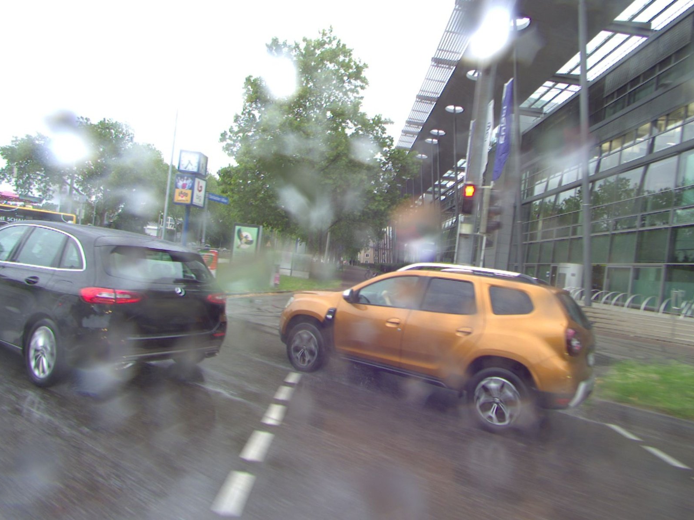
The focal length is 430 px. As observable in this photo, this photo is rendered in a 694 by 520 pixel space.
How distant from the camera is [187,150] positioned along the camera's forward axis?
20.2 meters

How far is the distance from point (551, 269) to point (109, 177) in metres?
61.4

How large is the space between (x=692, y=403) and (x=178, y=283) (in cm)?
676

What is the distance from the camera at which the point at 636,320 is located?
15597mm

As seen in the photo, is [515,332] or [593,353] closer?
[593,353]

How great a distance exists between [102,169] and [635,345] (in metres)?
65.2

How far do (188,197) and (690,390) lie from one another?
63.5 feet

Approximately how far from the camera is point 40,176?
2204 inches

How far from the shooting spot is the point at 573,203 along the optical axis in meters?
36.7

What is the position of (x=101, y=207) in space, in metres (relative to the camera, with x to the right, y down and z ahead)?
(-40.49, -8.30, 73.97)

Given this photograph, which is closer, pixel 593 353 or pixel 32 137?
pixel 593 353

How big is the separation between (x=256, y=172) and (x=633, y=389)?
91.9 ft

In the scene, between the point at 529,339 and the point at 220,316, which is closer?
the point at 529,339

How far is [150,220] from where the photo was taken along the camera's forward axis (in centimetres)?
7674

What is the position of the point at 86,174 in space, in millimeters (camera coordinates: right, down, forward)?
(-35046, -11031, 60512)

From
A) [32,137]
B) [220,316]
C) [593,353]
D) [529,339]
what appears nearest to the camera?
[593,353]

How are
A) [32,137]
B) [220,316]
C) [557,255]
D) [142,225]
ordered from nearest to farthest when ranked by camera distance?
[220,316] → [557,255] → [32,137] → [142,225]

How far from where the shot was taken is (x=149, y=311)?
420cm

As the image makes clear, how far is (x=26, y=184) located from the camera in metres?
56.8

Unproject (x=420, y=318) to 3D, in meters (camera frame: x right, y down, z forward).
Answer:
(0.87, 0.67, 5.01)

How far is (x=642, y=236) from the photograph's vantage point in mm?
24463

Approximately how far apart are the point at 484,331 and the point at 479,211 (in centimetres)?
379

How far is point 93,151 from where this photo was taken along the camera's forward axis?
6618 cm
